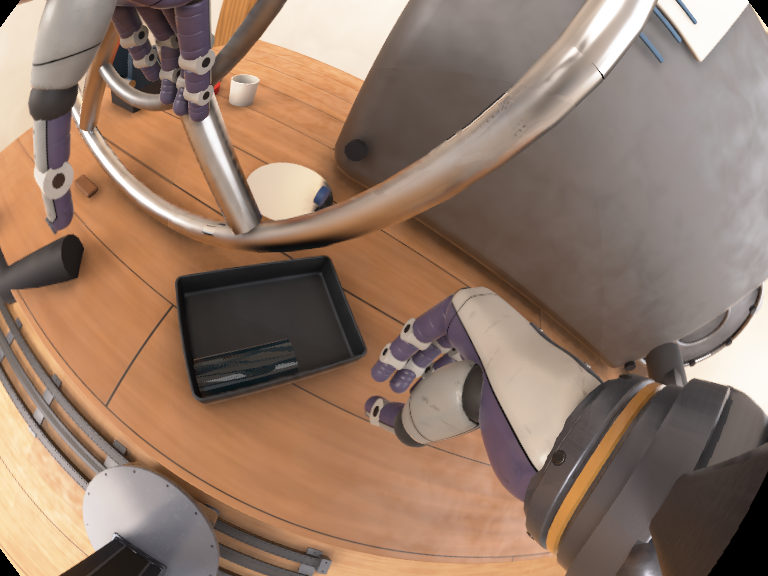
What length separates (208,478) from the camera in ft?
0.56

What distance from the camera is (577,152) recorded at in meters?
0.27

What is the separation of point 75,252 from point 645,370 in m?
1.25

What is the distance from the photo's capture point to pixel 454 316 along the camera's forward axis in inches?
4.91

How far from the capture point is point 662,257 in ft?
0.97

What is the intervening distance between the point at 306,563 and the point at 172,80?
50.03 inches

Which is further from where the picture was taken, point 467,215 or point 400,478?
point 467,215

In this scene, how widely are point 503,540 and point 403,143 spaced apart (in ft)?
1.84

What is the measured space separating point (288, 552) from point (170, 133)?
1256 millimetres

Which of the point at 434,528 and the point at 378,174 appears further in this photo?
the point at 378,174

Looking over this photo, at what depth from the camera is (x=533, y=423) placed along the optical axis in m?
0.06

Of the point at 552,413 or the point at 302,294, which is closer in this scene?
the point at 552,413

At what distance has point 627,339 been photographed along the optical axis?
44.3 centimetres

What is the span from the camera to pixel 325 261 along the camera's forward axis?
31.1cm

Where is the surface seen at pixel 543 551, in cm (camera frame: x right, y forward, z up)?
(24.9, 24.4, -41.1)

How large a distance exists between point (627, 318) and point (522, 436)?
22.38 inches

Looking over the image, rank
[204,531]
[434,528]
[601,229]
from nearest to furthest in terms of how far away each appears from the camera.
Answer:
1. [434,528]
2. [601,229]
3. [204,531]

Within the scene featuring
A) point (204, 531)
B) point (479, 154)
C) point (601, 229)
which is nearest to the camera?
point (479, 154)

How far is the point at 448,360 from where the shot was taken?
0.610 feet

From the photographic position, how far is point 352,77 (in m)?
0.76

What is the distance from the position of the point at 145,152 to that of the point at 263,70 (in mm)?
478

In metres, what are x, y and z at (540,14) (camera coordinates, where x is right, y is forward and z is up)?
(0.169, 0.162, 0.296)

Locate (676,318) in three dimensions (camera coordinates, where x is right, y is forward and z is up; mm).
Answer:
(609, 350, -64)
